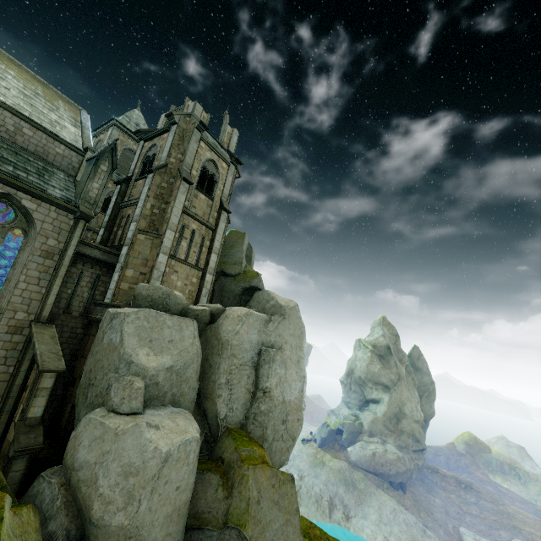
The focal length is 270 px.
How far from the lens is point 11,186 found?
42.9 feet

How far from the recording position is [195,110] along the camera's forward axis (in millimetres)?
21125

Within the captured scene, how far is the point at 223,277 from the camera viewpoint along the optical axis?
23.3 metres

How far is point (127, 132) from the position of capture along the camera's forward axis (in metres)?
31.1

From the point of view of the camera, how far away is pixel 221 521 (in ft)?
36.2

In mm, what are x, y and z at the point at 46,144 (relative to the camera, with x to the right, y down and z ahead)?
(-13664, -7643, 16469)

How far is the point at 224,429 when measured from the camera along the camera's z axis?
47.4 ft

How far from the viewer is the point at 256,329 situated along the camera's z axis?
1723cm

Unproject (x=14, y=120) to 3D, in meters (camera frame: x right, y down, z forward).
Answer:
(-14.46, -8.48, 15.30)

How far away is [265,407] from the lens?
16.1m

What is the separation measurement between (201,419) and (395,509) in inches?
1636

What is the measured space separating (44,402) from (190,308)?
7.42 metres

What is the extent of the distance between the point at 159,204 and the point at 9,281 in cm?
881

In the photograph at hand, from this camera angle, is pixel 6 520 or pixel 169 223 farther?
pixel 169 223

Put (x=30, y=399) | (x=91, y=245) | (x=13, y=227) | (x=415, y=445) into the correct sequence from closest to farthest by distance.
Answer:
(x=30, y=399), (x=13, y=227), (x=91, y=245), (x=415, y=445)

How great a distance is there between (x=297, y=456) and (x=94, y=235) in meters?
46.2

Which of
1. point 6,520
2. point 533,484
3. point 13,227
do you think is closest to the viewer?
point 6,520

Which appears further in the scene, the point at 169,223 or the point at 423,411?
the point at 423,411

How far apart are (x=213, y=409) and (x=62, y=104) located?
25.2 meters

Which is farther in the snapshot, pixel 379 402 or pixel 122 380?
pixel 379 402

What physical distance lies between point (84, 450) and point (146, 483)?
2.79 m

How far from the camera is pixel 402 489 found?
41.7 metres

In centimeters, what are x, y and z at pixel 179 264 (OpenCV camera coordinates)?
(-633, -44, 1883)
